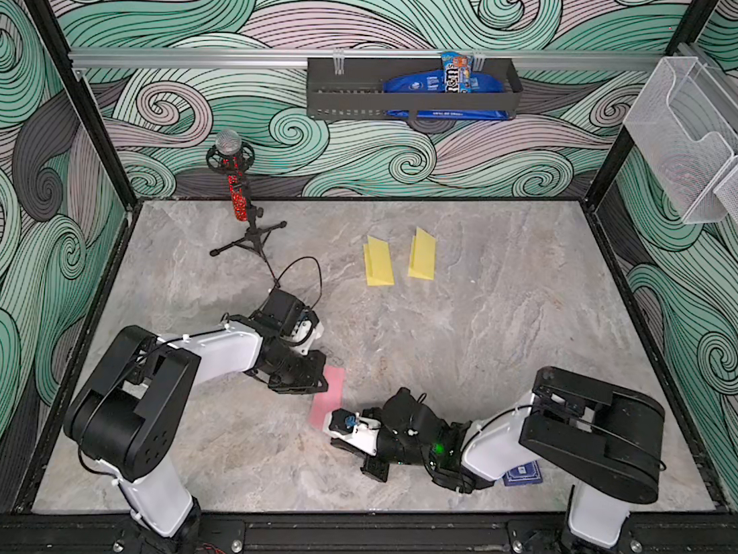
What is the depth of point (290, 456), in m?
0.843
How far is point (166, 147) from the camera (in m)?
1.167
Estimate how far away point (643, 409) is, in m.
0.487
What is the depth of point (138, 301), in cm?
104.6
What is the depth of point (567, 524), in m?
0.635
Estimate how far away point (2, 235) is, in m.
0.815
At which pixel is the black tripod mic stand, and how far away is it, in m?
(236, 157), 0.979 m
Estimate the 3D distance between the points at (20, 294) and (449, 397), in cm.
79.4
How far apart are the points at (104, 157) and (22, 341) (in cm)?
47.1
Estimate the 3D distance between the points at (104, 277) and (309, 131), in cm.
59.0
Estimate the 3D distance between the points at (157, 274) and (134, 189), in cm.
28.9
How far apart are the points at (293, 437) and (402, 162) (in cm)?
68.4
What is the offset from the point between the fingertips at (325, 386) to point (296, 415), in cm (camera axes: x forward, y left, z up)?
-3.1, 5.3, -4.3
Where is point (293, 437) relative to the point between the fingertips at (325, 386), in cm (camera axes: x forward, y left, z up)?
-5.4, 5.5, -7.3
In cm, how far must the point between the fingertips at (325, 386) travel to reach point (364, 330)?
14.6
